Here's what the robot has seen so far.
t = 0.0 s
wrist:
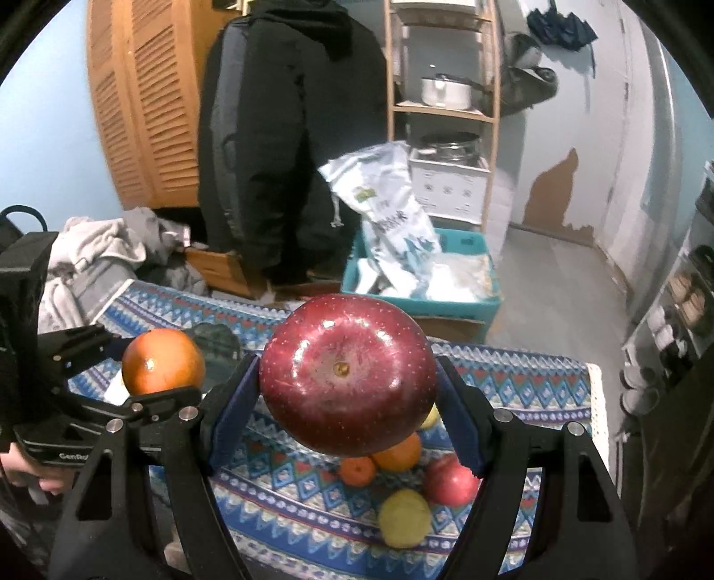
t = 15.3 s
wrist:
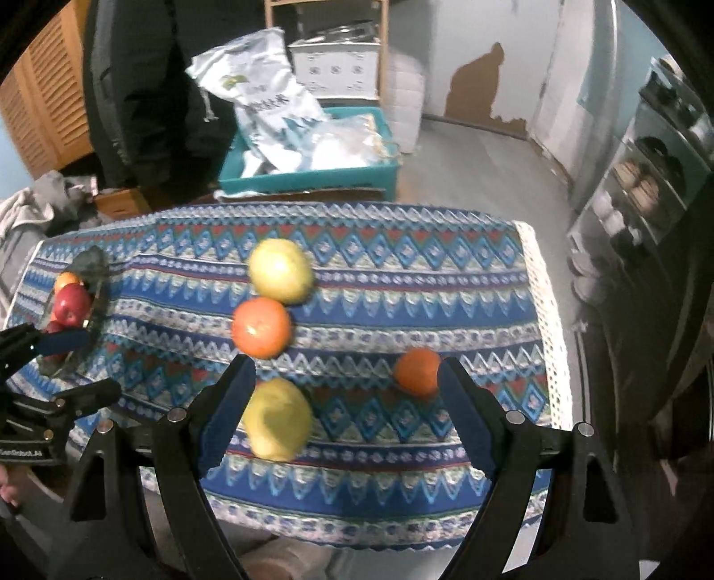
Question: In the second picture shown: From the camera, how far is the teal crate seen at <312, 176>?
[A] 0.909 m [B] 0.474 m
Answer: B

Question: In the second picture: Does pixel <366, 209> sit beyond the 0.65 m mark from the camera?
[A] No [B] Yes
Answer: A

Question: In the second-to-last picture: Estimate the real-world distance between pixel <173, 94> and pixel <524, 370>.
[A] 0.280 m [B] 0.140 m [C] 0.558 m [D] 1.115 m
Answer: D

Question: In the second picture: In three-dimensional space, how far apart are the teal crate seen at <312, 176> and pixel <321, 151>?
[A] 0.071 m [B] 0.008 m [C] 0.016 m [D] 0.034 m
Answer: A

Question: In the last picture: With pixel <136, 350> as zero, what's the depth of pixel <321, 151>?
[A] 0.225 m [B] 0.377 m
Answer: A

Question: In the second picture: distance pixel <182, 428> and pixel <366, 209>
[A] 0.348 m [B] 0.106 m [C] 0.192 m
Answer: A

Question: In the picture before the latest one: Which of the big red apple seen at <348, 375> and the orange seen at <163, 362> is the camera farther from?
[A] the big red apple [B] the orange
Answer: B

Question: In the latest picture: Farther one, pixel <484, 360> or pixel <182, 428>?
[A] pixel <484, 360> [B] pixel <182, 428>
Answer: A

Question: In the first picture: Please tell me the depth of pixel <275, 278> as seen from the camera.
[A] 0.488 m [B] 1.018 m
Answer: B

